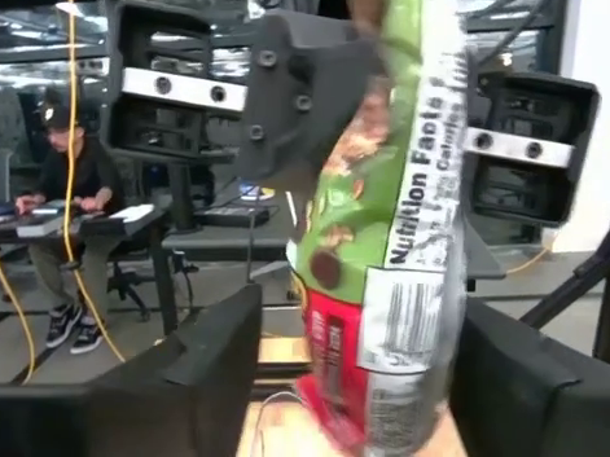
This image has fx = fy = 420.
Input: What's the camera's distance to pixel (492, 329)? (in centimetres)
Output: ~8.2 centimetres
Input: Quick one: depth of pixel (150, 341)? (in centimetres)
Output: ~257.5 centimetres
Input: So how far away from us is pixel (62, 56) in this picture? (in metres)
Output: ~3.456 metres
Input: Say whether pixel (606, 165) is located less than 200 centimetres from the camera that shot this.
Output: No
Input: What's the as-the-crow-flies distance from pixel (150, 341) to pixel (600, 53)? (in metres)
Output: ~3.653 metres
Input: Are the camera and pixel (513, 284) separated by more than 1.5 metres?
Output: Yes
